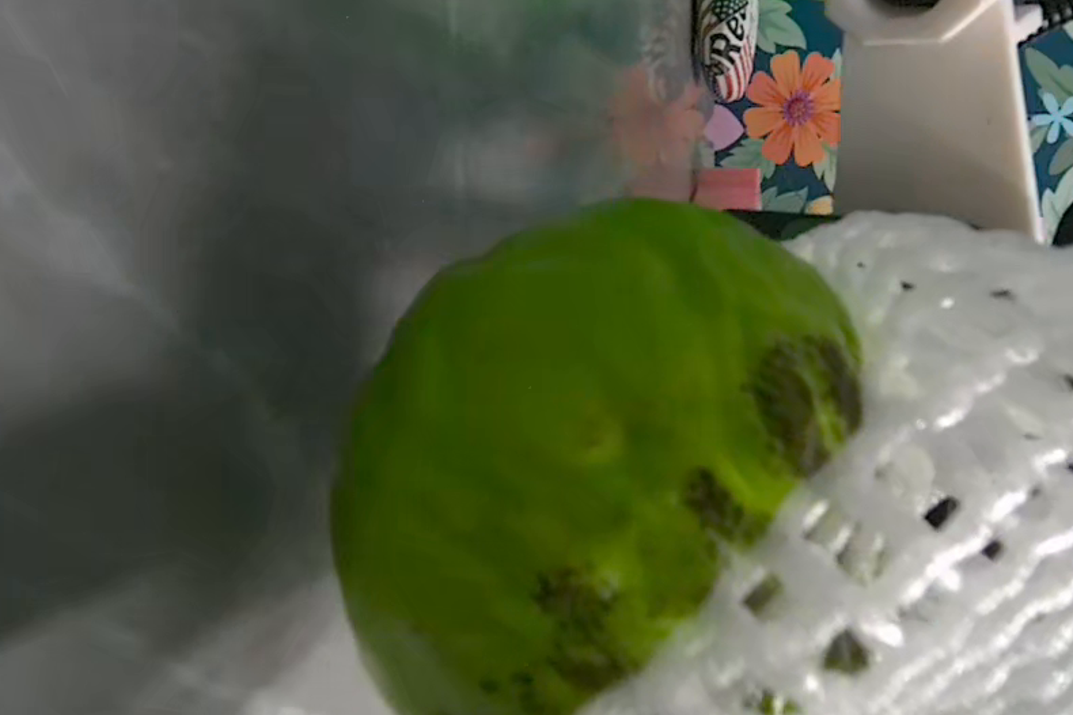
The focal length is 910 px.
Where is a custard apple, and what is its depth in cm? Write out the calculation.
Position in the image: (568, 479)
Opposite edges: (373, 676), (753, 225)
Apparent size = √((753 − 373)² + (676 − 225)²) = 590 px
Physical size ≈ 6.5 cm
Distance = focal length × physical size ÷ apparent size = 910 × 6.5 ÷ 590 = 10.0 cm
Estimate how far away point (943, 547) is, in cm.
9.4
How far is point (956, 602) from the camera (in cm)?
9.6
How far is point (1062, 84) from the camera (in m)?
0.740
